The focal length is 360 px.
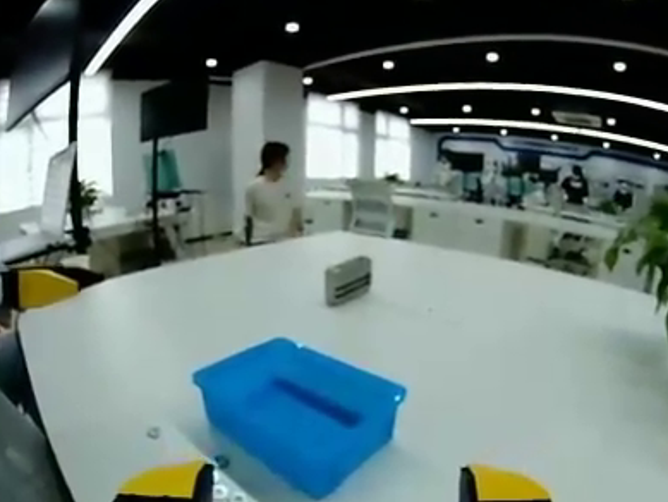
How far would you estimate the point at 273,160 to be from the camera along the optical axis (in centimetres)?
246.0

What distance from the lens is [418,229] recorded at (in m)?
2.956

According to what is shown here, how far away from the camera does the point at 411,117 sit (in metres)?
5.808

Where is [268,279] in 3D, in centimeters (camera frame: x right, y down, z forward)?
(-14.4, 6.2, 79.1)

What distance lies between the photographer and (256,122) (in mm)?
4070

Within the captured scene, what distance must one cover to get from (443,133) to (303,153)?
2.640 meters

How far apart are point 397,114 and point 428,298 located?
5.724 meters

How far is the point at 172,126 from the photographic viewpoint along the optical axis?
185.8cm

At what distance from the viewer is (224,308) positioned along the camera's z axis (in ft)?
2.019

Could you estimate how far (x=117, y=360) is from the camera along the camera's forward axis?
1.356 ft

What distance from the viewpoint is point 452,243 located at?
2761mm

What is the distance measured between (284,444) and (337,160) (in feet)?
19.154

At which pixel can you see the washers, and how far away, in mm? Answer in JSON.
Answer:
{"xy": [236, 497], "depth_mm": 222}

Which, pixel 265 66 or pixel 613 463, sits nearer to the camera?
pixel 613 463

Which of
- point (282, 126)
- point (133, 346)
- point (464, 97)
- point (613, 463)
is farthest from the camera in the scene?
point (464, 97)

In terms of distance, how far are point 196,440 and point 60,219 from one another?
0.770m

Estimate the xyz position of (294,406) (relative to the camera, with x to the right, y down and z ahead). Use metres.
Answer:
(-0.040, 0.157, 0.342)

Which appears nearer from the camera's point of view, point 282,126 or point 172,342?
point 172,342
